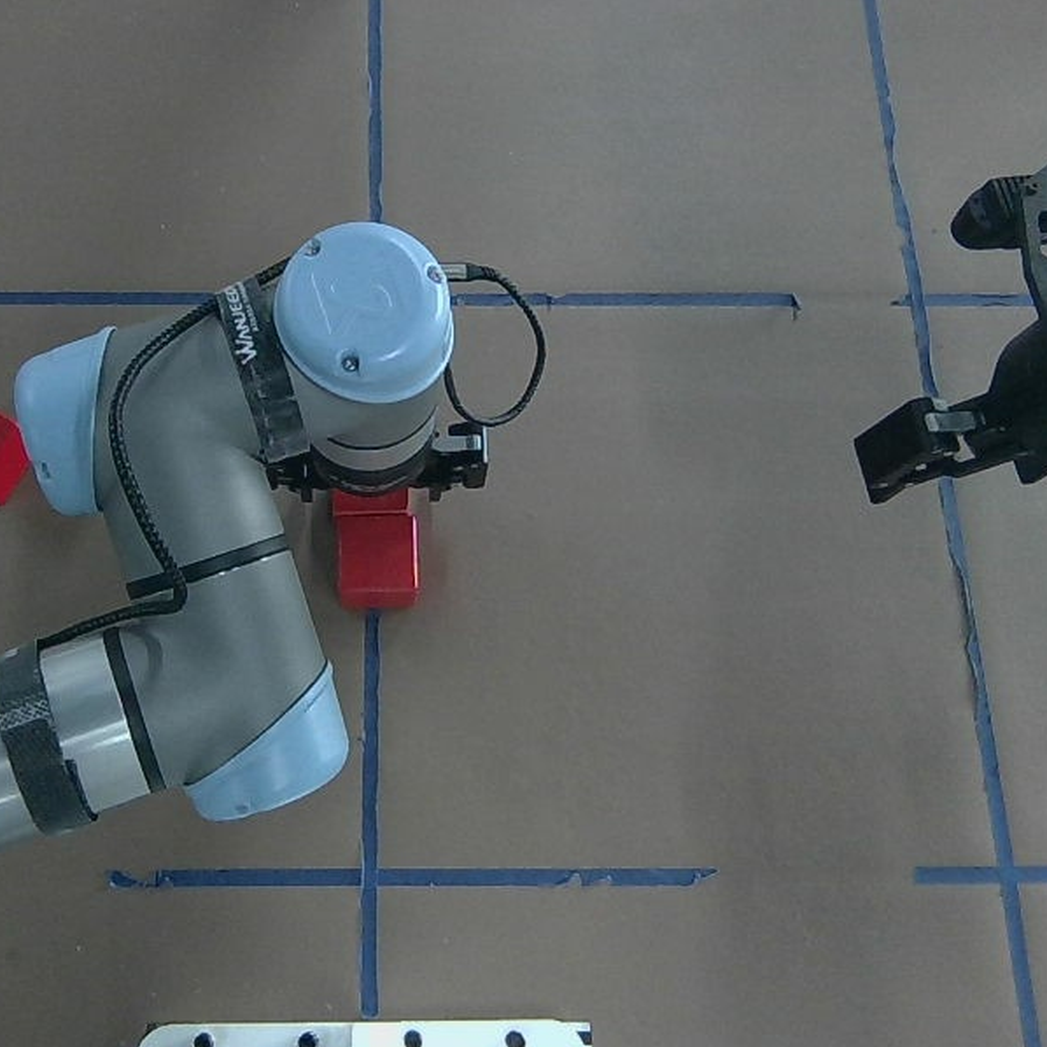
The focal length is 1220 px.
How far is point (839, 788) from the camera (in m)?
0.778
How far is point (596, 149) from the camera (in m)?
0.944
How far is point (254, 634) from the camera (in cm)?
52.2
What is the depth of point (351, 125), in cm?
94.6
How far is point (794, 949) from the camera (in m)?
0.743
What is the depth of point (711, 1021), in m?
0.730
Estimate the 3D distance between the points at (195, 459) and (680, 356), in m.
0.469
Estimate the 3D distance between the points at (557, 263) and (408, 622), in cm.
29.1
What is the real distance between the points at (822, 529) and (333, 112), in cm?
47.8
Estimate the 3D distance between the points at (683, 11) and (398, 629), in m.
0.554
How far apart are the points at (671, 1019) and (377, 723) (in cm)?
24.8
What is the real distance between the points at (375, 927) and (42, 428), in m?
0.402
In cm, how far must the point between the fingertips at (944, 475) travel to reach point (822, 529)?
15.0
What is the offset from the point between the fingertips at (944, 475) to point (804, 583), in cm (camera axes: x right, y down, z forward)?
-3.7, 7.6, 12.8
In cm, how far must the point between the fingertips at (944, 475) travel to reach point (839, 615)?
15.7
